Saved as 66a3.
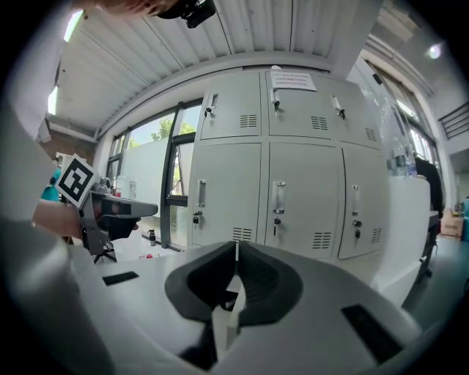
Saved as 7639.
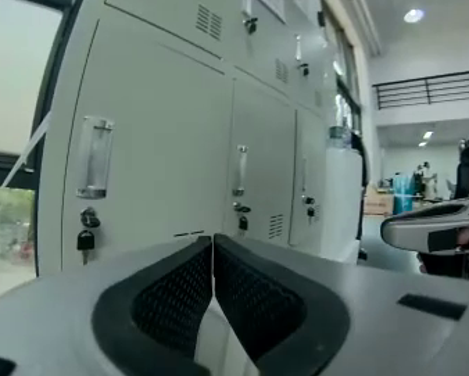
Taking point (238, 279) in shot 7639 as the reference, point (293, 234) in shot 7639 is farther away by 23 in.
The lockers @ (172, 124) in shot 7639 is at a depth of 12 in.
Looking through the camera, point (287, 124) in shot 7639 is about 23 in away.
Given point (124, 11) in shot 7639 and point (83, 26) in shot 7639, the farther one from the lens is point (124, 11) in shot 7639.
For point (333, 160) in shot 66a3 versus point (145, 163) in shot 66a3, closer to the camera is point (333, 160) in shot 66a3.
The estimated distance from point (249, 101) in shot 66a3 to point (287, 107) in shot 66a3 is 7 in.
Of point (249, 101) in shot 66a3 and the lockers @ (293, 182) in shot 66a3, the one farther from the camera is point (249, 101) in shot 66a3.
